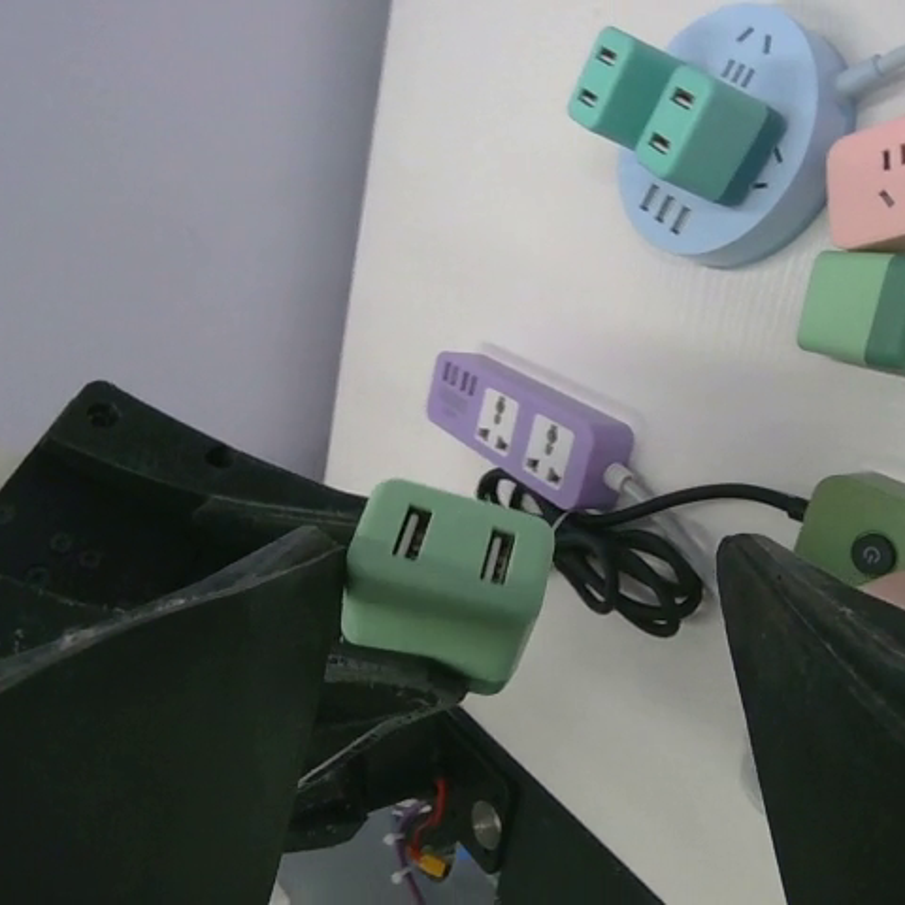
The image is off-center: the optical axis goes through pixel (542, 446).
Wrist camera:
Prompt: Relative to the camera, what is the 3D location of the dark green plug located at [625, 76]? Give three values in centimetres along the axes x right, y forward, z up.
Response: [3.5, 30.5, 15.3]

